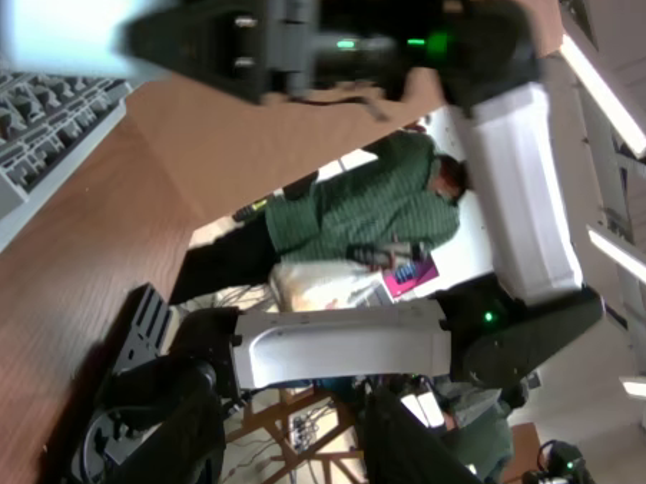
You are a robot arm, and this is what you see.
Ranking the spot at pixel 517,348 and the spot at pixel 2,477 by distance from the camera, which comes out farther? the spot at pixel 517,348
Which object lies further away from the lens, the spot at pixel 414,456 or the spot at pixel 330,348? the spot at pixel 330,348
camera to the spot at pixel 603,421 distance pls 486.5 centimetres
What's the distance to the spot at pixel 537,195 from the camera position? 37.3 centimetres
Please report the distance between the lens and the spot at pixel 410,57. 33.3 centimetres
